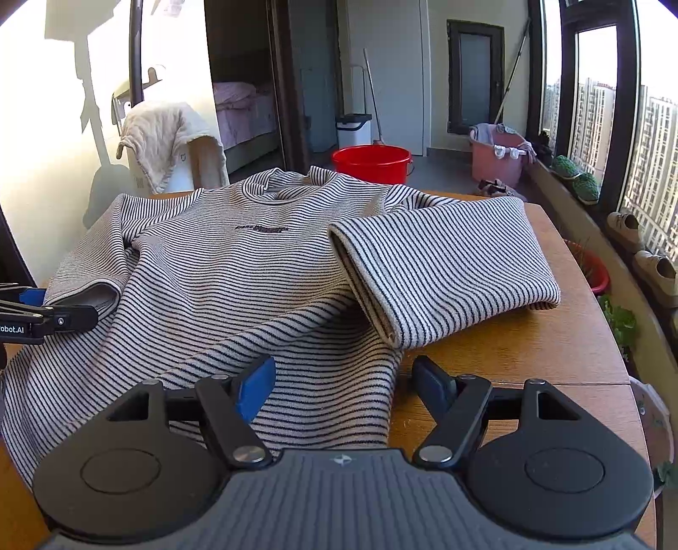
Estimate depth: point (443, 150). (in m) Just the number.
2.281

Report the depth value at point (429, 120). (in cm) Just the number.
212.7

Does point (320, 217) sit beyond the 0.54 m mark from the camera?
no

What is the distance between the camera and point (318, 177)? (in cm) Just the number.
34.4

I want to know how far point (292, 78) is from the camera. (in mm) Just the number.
1419

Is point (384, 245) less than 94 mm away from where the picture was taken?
no

